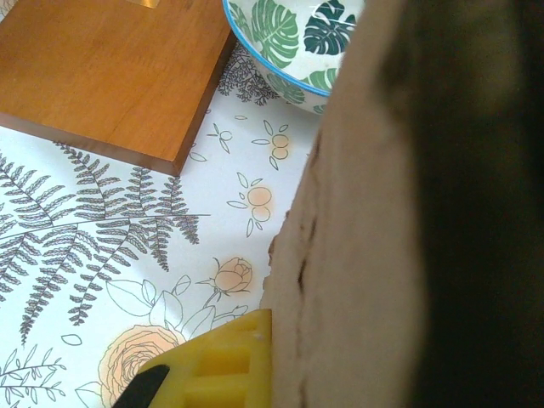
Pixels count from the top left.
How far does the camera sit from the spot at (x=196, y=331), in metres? I'd say 0.155 metres.
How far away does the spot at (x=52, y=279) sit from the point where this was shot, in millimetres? Its depth is about 156 millimetres.
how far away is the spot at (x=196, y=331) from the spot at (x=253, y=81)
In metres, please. Around 0.148 metres.
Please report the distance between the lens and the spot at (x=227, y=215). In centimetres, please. Around 17.6 centimetres.
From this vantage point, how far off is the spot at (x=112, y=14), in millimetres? Depth: 191 millimetres.
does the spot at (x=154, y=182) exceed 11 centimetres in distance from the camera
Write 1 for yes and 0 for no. 1
